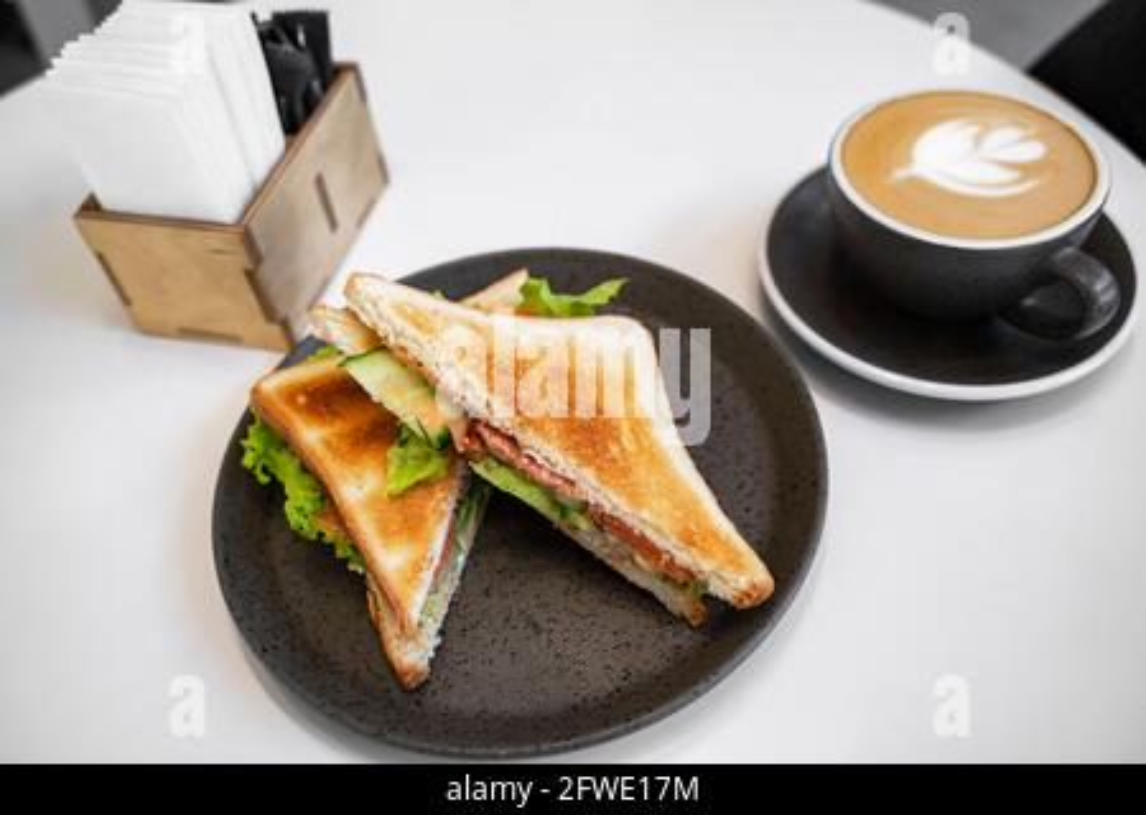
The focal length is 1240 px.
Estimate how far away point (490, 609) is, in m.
0.428
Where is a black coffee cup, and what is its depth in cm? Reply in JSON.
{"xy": [981, 261], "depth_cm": 44.2}
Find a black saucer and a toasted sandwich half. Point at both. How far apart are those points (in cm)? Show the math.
Black saucer: pixel (910, 337), depth ≈ 48.2 cm
Toasted sandwich half: pixel (571, 444), depth ≈ 43.9 cm
Gap in the image plane ≈ 13.8 cm
Depth gap = 48.2 - 43.9 = 4.3 cm
Distance = √(gap in the image plane² + depth gap²) = √(13.8² + 4.3²) = 14.5 cm
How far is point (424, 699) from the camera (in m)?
0.404
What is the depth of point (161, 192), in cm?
47.5
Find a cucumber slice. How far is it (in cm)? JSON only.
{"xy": [401, 393], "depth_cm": 45.0}
